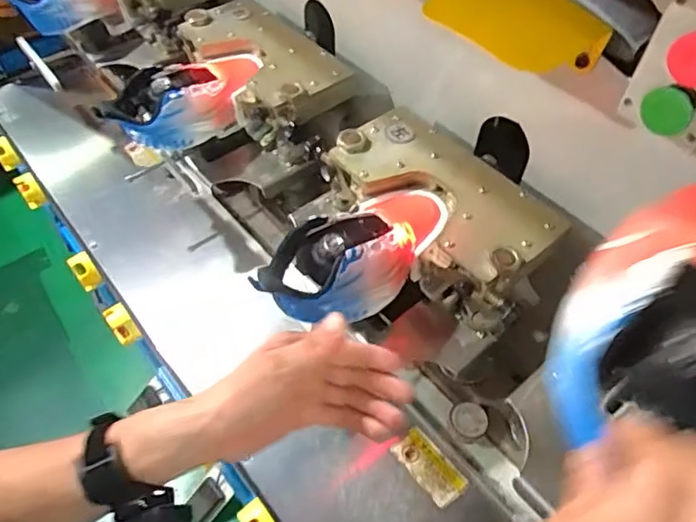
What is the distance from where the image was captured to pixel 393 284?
23.49 inches

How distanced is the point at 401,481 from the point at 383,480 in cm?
2.4

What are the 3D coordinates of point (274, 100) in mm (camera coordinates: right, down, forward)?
(-100, -219, 742)

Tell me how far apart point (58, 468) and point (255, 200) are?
0.640 m

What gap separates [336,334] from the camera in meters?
0.366

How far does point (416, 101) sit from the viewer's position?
82.1cm

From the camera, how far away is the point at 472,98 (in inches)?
29.78

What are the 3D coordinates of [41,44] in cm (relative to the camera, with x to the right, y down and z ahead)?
(-61.7, -43.6, 109.7)

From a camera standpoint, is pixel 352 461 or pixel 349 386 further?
pixel 352 461

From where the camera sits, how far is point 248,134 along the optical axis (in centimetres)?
85.6

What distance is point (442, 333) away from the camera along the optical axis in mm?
651

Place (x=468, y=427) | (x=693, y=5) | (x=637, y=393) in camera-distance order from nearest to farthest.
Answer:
(x=637, y=393) → (x=693, y=5) → (x=468, y=427)

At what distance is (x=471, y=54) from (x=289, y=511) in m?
0.636

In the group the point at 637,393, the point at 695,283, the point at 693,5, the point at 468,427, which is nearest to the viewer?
the point at 637,393

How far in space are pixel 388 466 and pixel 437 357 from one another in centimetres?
17.2

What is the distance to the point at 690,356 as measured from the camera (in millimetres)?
284

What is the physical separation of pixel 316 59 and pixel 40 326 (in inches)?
61.54

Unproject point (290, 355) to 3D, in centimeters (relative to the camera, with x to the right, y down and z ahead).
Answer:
(-3.9, 6.4, 36.8)

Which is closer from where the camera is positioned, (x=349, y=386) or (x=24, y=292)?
(x=349, y=386)

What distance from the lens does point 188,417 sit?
37.2 cm

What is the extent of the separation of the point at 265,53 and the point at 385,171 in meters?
0.327

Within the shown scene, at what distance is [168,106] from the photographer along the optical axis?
2.434 feet

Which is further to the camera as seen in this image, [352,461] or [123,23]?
[123,23]
